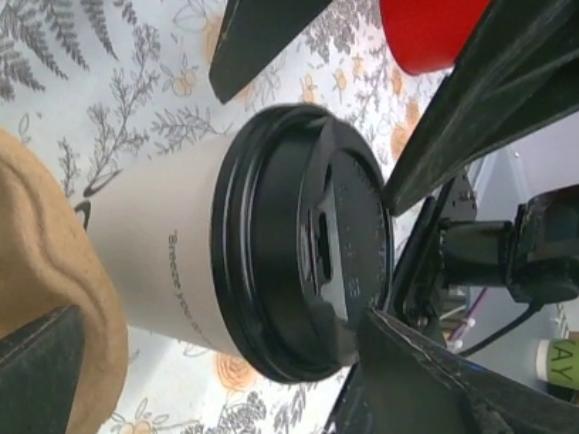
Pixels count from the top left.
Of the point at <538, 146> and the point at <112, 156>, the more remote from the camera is the point at <538, 146>.
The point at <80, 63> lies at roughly 24cm from the camera.
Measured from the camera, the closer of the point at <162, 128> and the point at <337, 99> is the point at <162, 128>.
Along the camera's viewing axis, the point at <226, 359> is 31cm out.
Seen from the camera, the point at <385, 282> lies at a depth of 20cm.
